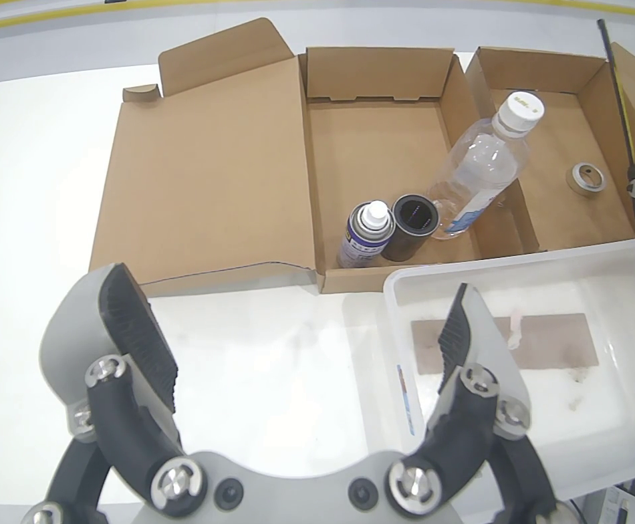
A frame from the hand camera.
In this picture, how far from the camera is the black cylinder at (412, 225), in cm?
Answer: 35.3 centimetres
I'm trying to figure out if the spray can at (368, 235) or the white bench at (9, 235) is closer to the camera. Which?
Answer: the spray can
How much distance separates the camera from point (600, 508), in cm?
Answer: 30.7 centimetres
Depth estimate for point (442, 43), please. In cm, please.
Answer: 182.8 centimetres
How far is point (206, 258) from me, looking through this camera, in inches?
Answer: 13.3 inches
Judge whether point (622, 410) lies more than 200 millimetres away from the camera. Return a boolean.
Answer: true
